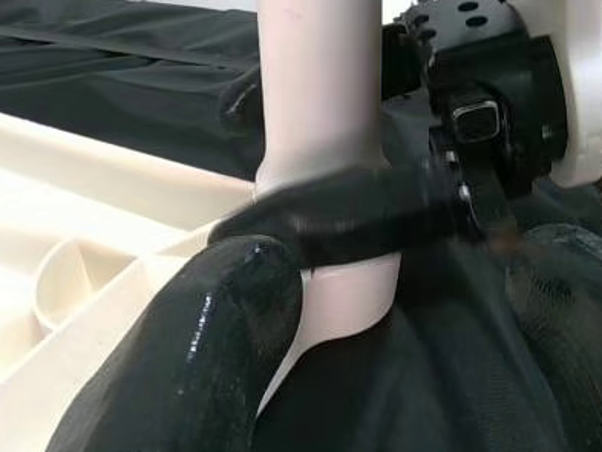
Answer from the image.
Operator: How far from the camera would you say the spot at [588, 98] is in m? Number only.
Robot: 0.149
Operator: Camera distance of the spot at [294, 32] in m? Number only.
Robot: 0.156
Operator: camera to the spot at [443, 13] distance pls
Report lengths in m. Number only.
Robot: 0.176
